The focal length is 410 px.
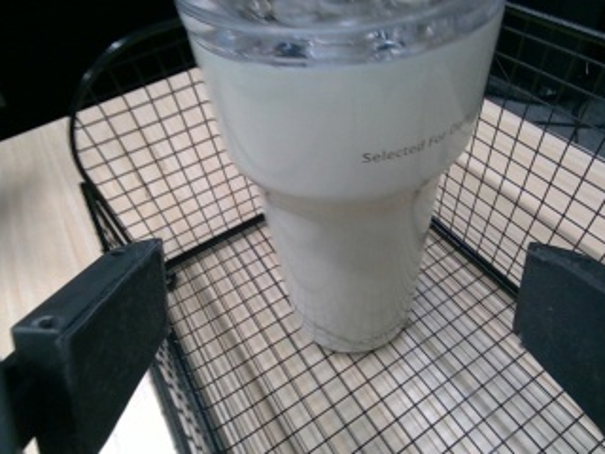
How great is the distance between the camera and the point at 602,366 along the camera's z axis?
7.0 cm

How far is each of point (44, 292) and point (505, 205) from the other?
14.18 inches

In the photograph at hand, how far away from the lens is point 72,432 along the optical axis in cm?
6.0

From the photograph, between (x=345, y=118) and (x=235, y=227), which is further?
(x=235, y=227)

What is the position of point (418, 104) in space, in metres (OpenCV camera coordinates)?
(0.031, -0.033, 0.110)

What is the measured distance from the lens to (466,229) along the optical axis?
30.4cm

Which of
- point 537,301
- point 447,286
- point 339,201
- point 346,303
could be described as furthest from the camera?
point 447,286

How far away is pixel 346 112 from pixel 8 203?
0.399m

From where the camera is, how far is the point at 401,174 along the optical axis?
12.7cm

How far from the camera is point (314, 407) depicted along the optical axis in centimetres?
23.4

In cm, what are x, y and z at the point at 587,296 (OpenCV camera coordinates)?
(5.1, 1.2, 7.3)

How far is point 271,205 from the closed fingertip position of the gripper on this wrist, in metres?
0.057

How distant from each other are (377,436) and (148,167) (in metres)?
0.312

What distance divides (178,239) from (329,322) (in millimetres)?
168

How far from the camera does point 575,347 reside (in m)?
0.076

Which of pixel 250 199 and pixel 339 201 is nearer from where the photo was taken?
pixel 339 201

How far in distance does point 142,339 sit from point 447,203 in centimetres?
29.0

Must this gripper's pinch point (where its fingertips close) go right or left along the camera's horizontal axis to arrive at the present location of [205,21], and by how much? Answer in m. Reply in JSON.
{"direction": "left", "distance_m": 0.034}

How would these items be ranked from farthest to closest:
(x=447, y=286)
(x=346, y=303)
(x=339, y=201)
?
(x=447, y=286) > (x=346, y=303) > (x=339, y=201)

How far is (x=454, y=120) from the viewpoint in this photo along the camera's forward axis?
122 mm

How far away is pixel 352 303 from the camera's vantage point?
200 millimetres

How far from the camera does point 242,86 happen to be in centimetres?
11.3

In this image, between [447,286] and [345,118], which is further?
[447,286]

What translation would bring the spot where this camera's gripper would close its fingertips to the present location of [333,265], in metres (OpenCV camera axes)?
(0.005, 0.010, 0.064)

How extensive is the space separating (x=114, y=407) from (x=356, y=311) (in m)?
0.148

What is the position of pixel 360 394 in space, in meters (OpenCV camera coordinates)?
(0.033, 0.097, 0.237)

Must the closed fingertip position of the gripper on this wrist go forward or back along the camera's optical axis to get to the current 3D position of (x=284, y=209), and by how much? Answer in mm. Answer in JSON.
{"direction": "forward", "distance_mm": 43}
